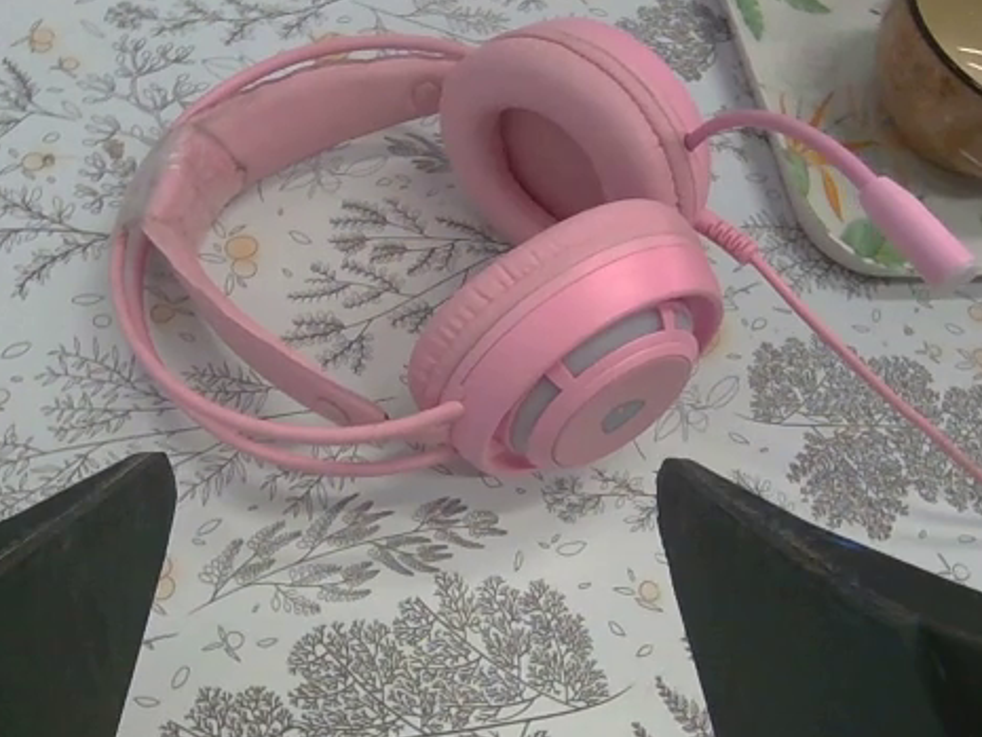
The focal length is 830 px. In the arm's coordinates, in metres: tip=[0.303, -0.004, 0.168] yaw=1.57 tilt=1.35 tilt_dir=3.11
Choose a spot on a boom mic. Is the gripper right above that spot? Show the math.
Boom mic: at (860, 178)
Where the gripper would land: (348, 627)
Error right in the picture ≈ 0.118 m
Error up in the picture ≈ 0.091 m
Picture right, in the arm's axes = (cos(yaw), sin(yaw)) = (cos(1.57), sin(1.57)) = (0.001, 1.000)
Picture up, in the arm's axes = (-sin(yaw), cos(yaw)) = (-1.000, 0.001)
Move = error right * picture right + error up * picture up = 0.118 * (0.001, 1.000) + 0.091 * (-1.000, 0.001) = (-0.091, 0.118) m
New position = tip + move = (0.303, -0.004) + (-0.091, 0.118) = (0.212, 0.114) m
Distance to move = sqrt((-0.091)^2 + 0.118^2) = 0.149 m
Lined up (within 0.02 m)? 0.149 >= 0.02, so no
